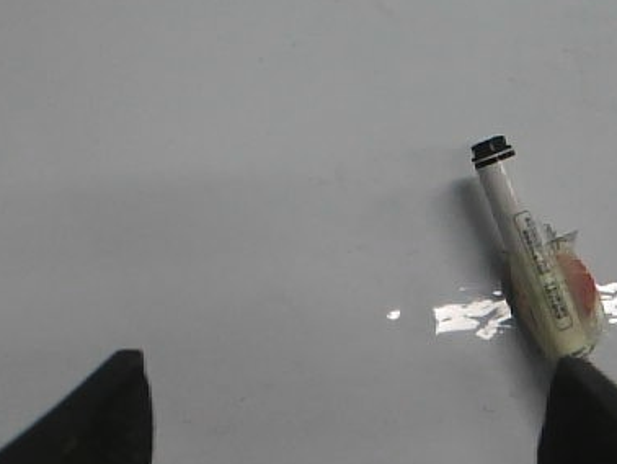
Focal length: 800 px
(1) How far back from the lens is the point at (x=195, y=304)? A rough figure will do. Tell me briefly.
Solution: The point at (x=195, y=304) is at a depth of 318 millimetres.
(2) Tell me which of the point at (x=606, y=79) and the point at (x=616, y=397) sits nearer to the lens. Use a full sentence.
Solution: Of the two, the point at (x=606, y=79) and the point at (x=616, y=397), the one nearest the camera is the point at (x=616, y=397).
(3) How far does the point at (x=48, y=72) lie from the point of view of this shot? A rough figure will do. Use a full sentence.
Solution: The point at (x=48, y=72) lies at roughly 325 millimetres from the camera.
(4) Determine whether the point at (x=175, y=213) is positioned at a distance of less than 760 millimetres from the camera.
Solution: Yes.
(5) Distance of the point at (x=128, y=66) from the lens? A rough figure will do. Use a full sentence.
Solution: The point at (x=128, y=66) has a depth from the camera of 324 millimetres.
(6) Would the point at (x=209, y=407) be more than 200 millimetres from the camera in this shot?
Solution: Yes.
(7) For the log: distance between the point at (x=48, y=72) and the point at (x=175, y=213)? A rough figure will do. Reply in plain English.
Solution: Straight-line distance, the point at (x=48, y=72) to the point at (x=175, y=213): 76 millimetres.
